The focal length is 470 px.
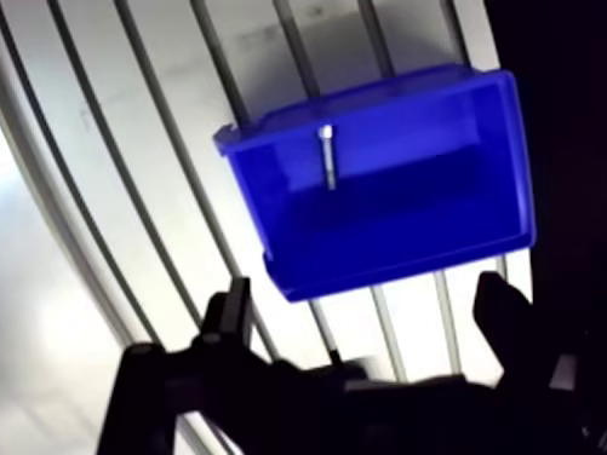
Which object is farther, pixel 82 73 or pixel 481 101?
pixel 82 73

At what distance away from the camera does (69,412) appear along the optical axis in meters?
0.447

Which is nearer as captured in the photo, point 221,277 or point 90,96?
point 90,96

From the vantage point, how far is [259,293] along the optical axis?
1.192 ft

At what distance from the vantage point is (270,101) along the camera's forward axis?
0.295 m

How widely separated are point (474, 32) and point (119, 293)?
34.3cm

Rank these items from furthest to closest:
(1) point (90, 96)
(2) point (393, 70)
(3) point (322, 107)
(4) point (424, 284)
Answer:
(4) point (424, 284) > (1) point (90, 96) > (2) point (393, 70) > (3) point (322, 107)

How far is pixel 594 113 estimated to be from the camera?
116.2 centimetres

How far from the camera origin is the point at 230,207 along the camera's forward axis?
1.086 feet

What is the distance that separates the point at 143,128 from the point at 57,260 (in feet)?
0.465

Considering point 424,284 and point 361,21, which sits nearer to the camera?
point 361,21

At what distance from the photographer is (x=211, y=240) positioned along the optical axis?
34.5cm

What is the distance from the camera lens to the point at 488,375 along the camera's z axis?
0.387m

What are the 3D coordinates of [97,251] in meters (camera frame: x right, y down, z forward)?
(-0.170, 0.019, 0.358)

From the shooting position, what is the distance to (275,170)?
0.307m

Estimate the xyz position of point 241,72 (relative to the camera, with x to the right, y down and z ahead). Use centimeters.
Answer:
(-3.9, -10.1, 28.7)

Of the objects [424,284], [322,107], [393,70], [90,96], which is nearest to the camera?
[322,107]

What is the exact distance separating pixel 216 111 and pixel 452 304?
0.760 ft

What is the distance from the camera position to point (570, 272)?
138.4cm

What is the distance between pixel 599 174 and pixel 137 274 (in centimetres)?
139.8

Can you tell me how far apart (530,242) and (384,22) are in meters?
0.159

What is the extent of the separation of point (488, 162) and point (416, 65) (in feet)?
0.257

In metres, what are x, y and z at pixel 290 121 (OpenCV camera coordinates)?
(-0.007, -0.058, 0.249)
